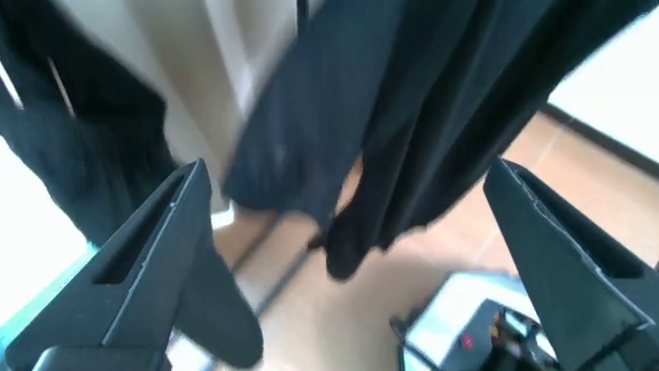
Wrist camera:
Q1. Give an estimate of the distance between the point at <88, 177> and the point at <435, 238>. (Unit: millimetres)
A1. 1218

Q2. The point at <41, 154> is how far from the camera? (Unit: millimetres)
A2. 249

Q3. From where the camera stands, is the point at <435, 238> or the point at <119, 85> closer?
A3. point at <119, 85>

